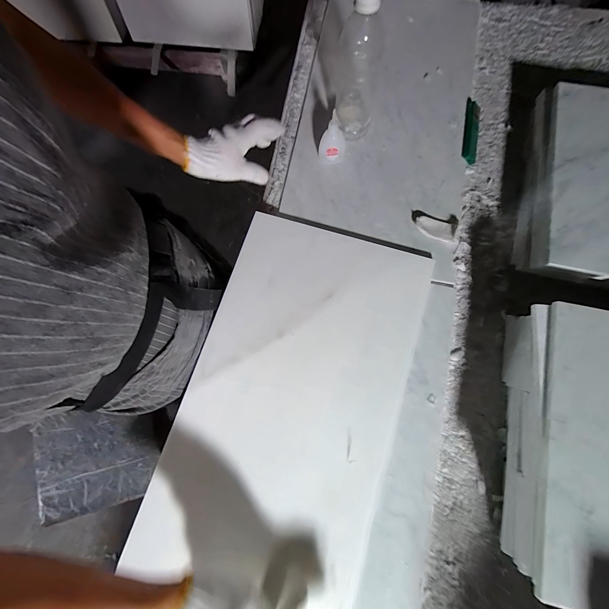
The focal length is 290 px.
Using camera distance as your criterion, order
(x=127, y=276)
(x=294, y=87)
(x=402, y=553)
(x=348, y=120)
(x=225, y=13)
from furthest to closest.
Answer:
(x=225, y=13)
(x=294, y=87)
(x=348, y=120)
(x=402, y=553)
(x=127, y=276)

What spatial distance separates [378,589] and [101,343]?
1.474 feet

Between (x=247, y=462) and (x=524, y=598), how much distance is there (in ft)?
1.341

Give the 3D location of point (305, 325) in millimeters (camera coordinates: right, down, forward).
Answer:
(2, 34, 449)

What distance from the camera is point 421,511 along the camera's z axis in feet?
1.321

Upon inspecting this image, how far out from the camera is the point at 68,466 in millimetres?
574

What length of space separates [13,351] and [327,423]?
363mm

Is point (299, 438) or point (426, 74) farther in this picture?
point (426, 74)

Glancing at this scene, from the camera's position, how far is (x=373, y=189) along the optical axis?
19.97 inches

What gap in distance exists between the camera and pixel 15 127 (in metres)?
0.144

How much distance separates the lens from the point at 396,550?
15.19 inches

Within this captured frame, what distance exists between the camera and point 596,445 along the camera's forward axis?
0.312 metres

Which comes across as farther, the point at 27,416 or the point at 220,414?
the point at 220,414

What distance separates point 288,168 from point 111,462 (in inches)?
26.51

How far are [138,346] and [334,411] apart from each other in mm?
276

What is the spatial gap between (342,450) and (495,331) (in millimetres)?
300

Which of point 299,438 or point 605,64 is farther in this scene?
point 605,64

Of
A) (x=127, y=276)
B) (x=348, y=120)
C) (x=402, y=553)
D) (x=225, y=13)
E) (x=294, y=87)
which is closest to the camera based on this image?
(x=127, y=276)

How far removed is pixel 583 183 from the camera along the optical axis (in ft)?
1.360

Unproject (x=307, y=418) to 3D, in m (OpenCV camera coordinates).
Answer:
(0.005, 0.170, 0.428)

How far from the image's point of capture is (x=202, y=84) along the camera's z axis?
1.538m

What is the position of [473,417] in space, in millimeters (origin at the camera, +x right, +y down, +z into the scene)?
(252, 169, 429)

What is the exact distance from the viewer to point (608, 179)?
41.5cm
